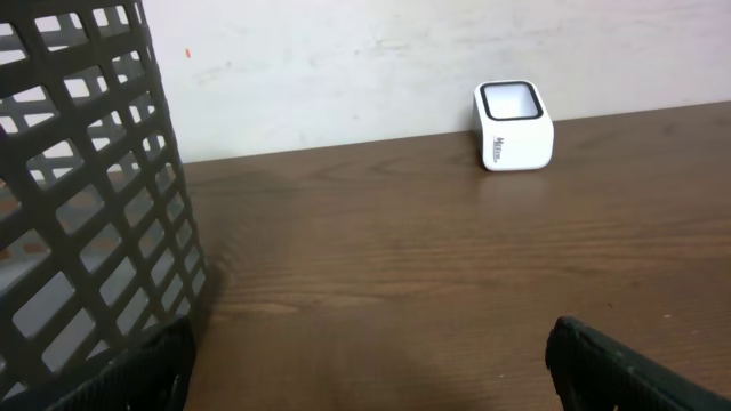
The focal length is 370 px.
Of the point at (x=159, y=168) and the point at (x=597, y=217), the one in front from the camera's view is the point at (x=159, y=168).
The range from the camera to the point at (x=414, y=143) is 0.59 m.
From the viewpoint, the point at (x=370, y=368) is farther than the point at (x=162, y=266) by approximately 0.04 m.
